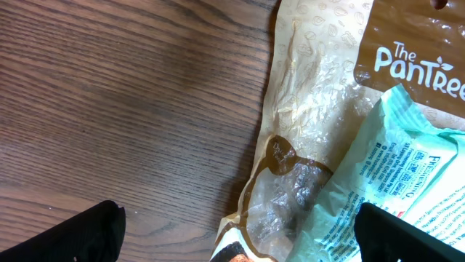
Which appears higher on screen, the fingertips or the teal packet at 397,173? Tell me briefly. The teal packet at 397,173 is higher in the picture.
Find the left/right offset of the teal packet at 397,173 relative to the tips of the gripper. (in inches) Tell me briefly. About 2.6 in right.
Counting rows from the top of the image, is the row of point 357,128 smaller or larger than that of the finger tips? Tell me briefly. The row number is smaller for point 357,128.
